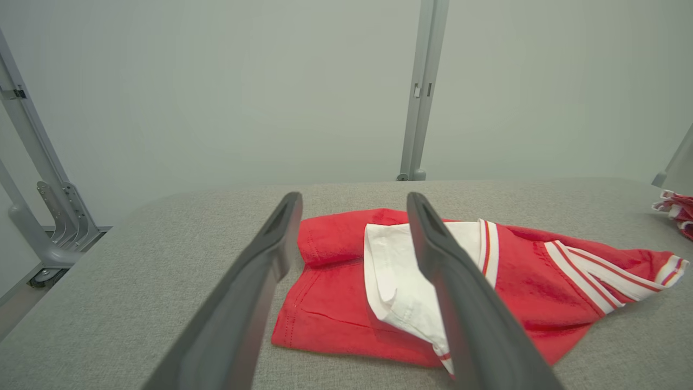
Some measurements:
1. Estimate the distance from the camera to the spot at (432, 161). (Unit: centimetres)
82.2 centimeters
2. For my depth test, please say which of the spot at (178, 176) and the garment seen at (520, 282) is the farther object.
the spot at (178, 176)
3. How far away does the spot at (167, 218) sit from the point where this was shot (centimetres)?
39.1 centimeters
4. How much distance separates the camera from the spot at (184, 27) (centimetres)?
58.2 centimeters
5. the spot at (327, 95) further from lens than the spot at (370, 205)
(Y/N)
Y
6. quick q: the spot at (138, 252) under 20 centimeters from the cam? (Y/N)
N
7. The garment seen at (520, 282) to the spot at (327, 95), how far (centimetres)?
58.8 centimeters
